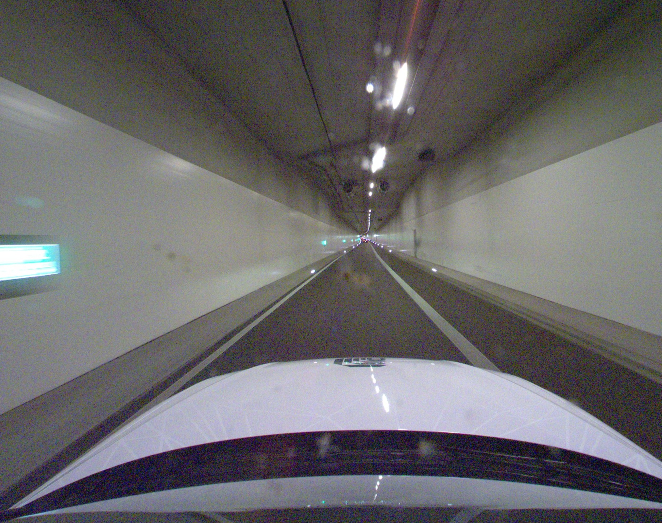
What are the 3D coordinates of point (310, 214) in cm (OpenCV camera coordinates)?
(-127, -310, 2096)

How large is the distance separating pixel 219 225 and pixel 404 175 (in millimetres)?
17453

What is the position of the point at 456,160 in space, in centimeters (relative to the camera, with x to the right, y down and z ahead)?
(538, -425, 1282)

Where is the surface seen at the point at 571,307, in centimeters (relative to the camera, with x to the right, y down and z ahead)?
(474, 89, 598)

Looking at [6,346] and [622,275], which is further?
[622,275]

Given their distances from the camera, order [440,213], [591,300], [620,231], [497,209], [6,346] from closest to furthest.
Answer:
[6,346] → [620,231] → [591,300] → [497,209] → [440,213]

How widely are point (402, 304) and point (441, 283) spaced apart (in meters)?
3.52

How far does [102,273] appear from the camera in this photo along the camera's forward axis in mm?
4220

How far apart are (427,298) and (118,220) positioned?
21.1ft

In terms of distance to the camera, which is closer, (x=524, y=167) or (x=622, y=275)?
(x=622, y=275)

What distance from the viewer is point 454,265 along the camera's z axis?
1435 centimetres

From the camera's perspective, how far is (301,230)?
689 inches

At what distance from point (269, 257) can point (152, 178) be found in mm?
6359

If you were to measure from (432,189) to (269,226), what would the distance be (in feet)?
34.4

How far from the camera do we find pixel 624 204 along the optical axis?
4.68 m

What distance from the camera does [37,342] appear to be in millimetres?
3388

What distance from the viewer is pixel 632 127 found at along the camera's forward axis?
4385 millimetres

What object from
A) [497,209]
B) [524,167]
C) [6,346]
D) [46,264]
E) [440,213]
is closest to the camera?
[6,346]

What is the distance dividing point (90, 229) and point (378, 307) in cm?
524

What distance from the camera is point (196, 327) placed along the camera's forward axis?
621 cm

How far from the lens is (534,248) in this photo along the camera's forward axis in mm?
7441

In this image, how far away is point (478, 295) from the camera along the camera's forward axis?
26.1ft

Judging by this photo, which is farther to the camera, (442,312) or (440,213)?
(440,213)
